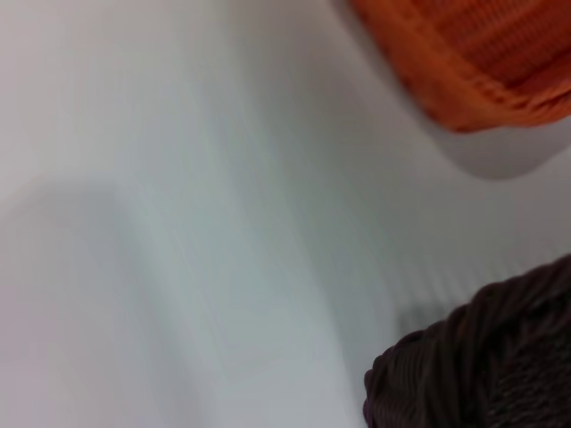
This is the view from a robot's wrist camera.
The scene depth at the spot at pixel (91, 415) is 27.3 cm.
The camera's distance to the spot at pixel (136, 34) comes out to 32.3 cm.
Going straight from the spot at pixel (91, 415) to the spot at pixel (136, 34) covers 21.4 cm.
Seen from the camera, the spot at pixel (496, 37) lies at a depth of 33.7 cm.
